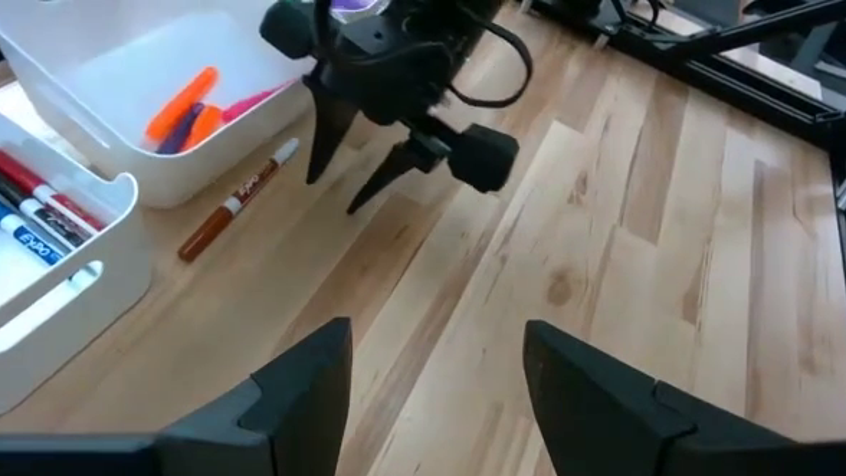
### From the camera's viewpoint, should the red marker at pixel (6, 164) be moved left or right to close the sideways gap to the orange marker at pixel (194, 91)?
Right.

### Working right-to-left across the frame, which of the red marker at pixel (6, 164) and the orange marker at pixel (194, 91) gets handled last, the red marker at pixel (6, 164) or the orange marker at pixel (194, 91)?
The red marker.

